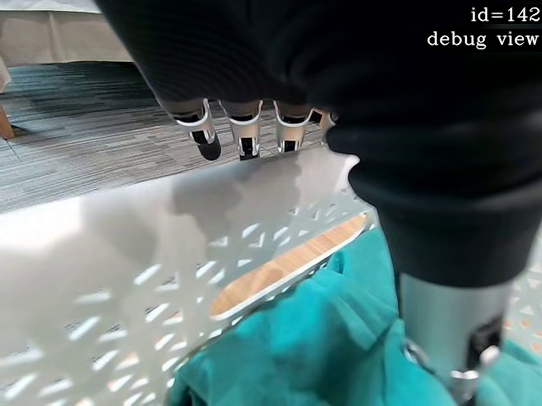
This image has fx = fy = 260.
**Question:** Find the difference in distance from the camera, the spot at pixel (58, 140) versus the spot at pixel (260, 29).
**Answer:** 87.4 centimeters

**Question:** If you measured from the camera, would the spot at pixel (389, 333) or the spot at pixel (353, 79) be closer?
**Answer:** The spot at pixel (353, 79)

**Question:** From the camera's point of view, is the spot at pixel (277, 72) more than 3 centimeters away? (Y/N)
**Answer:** Y

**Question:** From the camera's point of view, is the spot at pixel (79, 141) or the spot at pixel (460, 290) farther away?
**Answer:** The spot at pixel (79, 141)

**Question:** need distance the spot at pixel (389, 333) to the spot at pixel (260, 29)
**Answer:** 13.3 centimeters

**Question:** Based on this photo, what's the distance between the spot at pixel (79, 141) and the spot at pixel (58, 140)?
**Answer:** 6.0 centimeters

